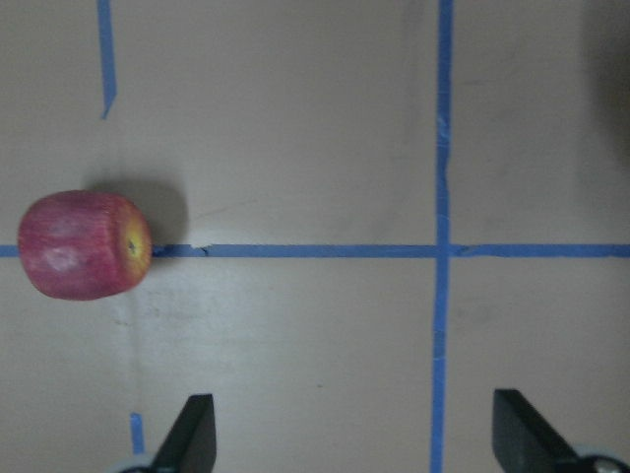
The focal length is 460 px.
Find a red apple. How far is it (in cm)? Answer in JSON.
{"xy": [84, 243], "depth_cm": 28.6}
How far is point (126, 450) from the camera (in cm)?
38.3
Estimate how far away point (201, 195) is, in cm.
34.3
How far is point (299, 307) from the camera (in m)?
0.352
